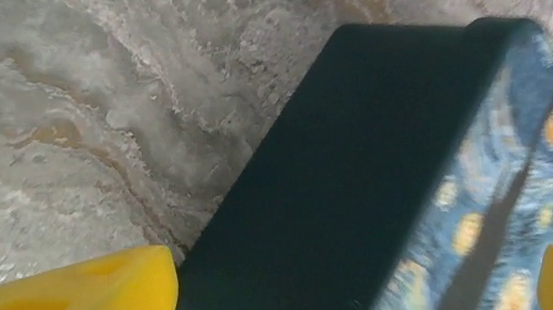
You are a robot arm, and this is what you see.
if the hand moves 4 cm straight ahead, does it still fall short of the box at [367, 202]
(A) Yes
(B) No
B
How far do I need to slide sideways to line up with the box at [367, 202] (centimetres)?
0.3 cm right
